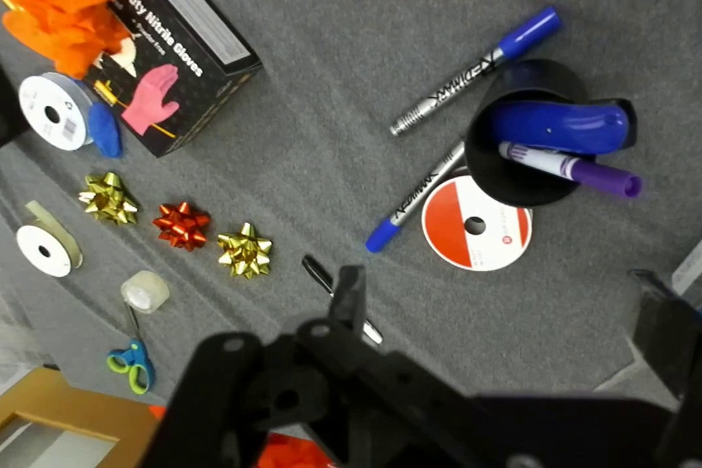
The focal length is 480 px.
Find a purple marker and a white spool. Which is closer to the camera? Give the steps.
Purple marker: pixel (614, 181), depth ≈ 26.4 cm
White spool: pixel (54, 98), depth ≈ 50.9 cm
Depths: 26.4 < 50.9
Closer to the camera: purple marker
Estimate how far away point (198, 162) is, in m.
0.526
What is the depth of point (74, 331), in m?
0.770
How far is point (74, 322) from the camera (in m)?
0.754
